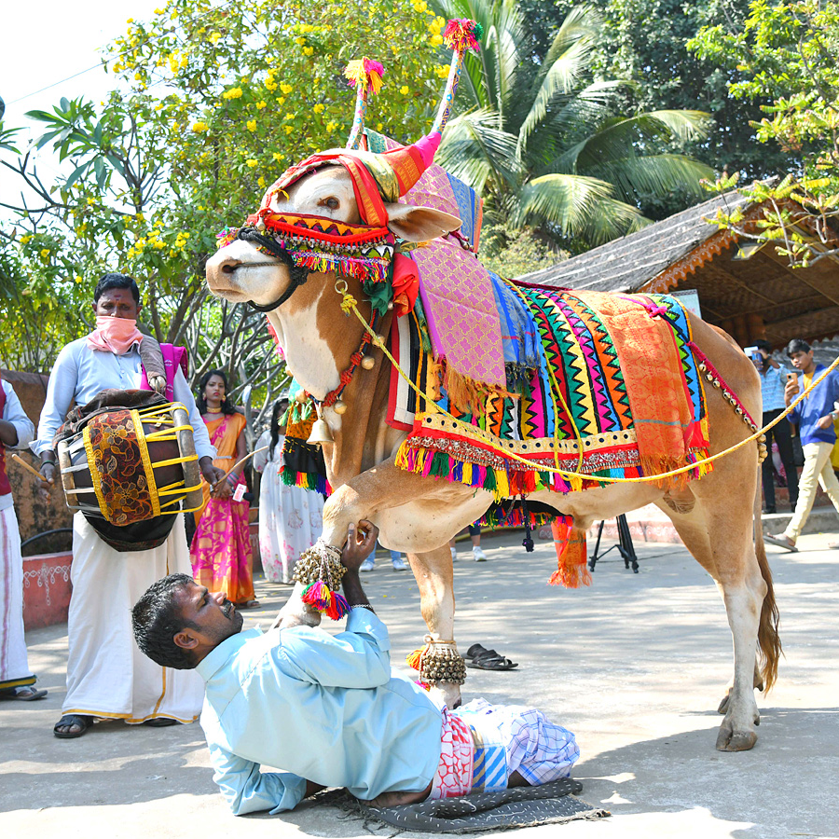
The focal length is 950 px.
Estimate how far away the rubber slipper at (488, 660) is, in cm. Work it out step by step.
Edge pixels: (465, 663), (517, 663)
Physical size across the line of sight ≈ 28.1 cm
Apparent size = 517 - 465 = 52 px
Depth = focal length × physical size / apparent size = 950 × 28.1 / 52 = 513.4 cm
